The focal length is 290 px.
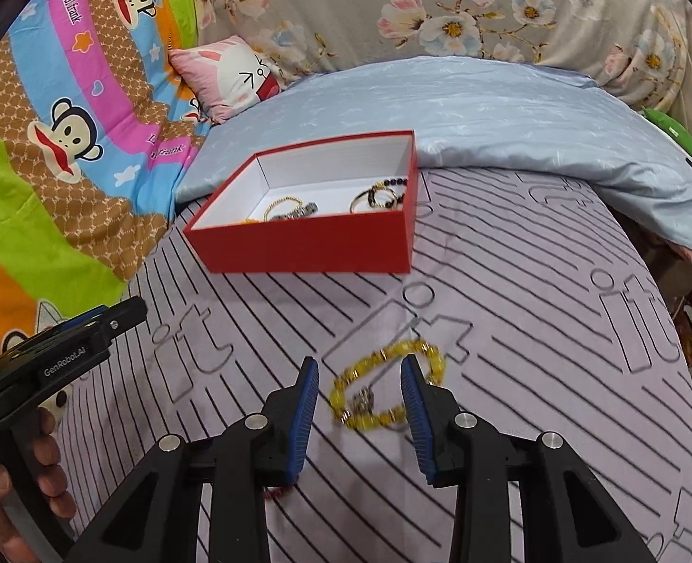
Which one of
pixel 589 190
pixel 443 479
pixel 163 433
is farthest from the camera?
pixel 589 190

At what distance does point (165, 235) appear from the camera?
0.43 m

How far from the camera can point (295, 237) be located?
0.25 meters

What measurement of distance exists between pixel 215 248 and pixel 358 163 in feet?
0.70

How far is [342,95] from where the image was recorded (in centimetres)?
66.4

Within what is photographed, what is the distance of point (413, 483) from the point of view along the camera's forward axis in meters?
0.14

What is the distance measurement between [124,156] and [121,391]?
0.53 m

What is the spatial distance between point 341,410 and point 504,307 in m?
0.14

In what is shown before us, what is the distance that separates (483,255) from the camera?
0.25 m

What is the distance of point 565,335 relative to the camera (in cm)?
17.4

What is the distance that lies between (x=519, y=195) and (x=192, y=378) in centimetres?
39.5

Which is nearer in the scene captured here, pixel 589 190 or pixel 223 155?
pixel 589 190

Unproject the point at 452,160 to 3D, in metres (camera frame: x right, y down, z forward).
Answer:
(0.139, -0.161, 0.348)

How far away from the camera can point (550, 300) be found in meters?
0.20

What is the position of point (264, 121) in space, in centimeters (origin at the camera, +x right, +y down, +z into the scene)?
(-20.3, -39.6, 63.4)

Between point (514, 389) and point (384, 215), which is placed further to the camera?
point (384, 215)

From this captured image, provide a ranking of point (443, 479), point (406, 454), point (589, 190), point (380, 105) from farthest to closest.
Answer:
point (380, 105), point (589, 190), point (406, 454), point (443, 479)

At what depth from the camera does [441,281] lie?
0.781ft

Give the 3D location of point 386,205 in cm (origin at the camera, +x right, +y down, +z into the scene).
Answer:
(4.5, -8.5, 32.1)

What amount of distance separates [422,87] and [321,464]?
77.1 centimetres

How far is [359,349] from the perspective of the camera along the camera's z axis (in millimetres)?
214

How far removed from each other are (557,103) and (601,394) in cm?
69.7
